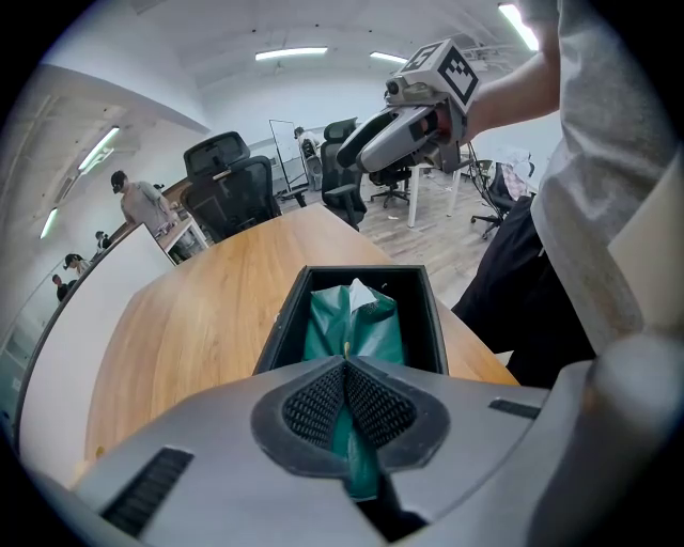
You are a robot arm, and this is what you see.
> which is deeper pixel x=250, y=194 or the pack at x=358, y=322
pixel x=250, y=194
> How far does pixel x=439, y=188 lie from the point of view of this shot, in inches?
102.9
> Would you say the box at x=280, y=330 sits under 7 in away from the camera? Write 1 for yes and 0 for no.
1
> How far back from the lens is pixel x=299, y=193, in inches?
51.0
> What's the distance from my viewpoint to pixel x=422, y=297, in inches?
5.2
> How much depth separates pixel x=356, y=330 from pixel x=331, y=128, in inches?
36.0
> depth from camera for pixel x=415, y=131
Answer in inches.
4.9
> How far does the box at x=280, y=330 sit from the pack at x=358, y=322, in inches?
2.6
